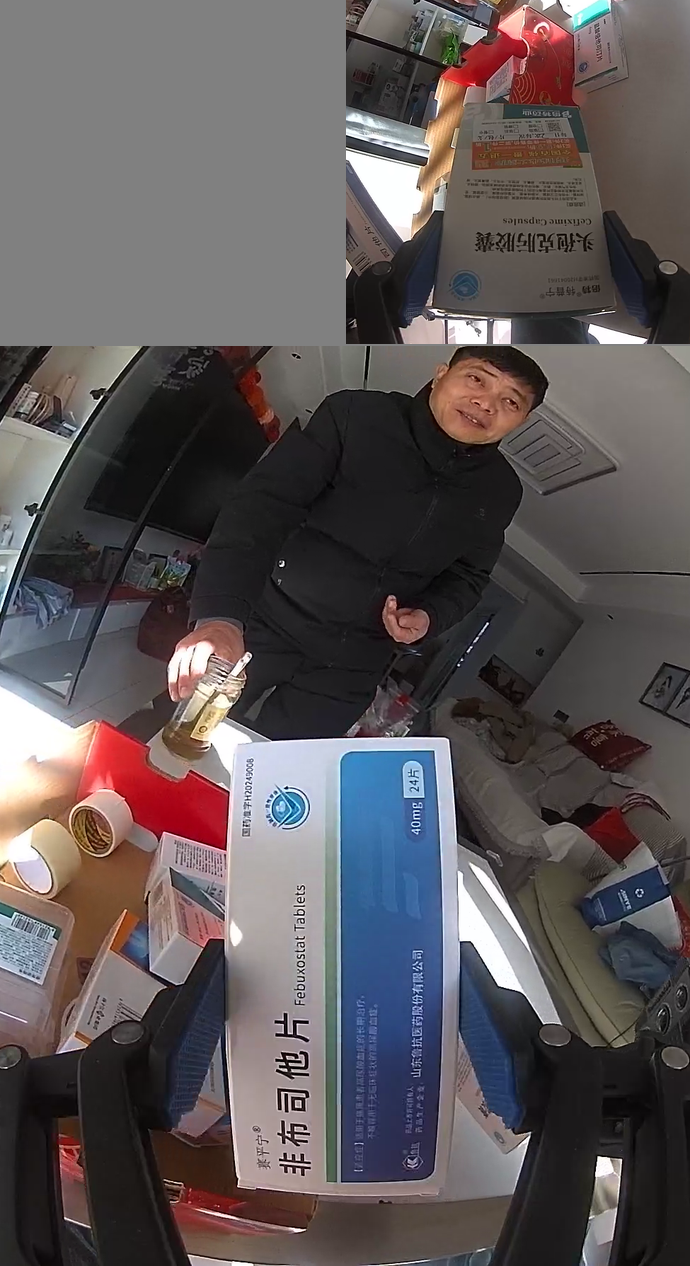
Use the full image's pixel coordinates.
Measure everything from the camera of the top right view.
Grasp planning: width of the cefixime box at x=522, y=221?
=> 6.9 cm or so.
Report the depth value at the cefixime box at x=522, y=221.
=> About 10.6 cm.
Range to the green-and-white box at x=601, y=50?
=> 24.8 cm.
